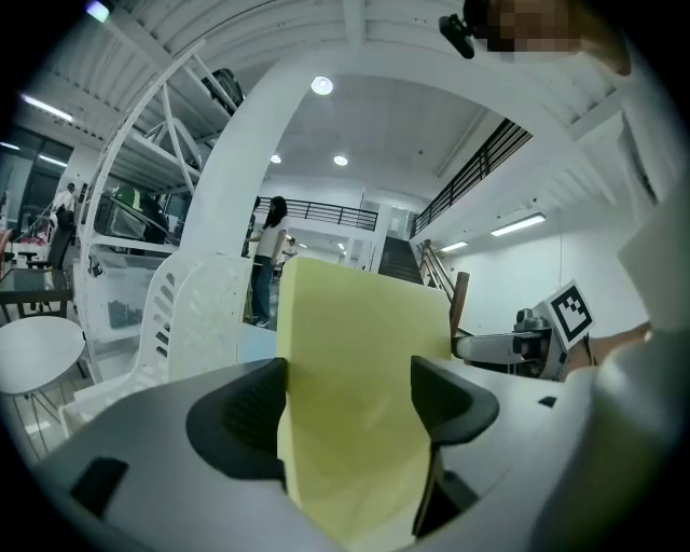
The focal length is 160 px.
Seen from the camera, pixel (356, 126) lies at a depth of 14 ft.
Seen from the camera, pixel (369, 136) lies at a depth of 15 ft.
Seen from the camera, pixel (361, 184) lies at a depth of 21 ft.
Seen from the camera, pixel (422, 134) lies at a depth of 13 ft.
Seen from the camera, pixel (384, 268) lies at a depth of 8 ft.
Seen from the camera, pixel (239, 193) lies at a depth of 2 ft.
The direct distance between pixel (361, 184) and pixel (384, 268) works out to 18 ft.
As the crow flies, pixel (422, 134) to pixel (369, 136) is 6 ft.
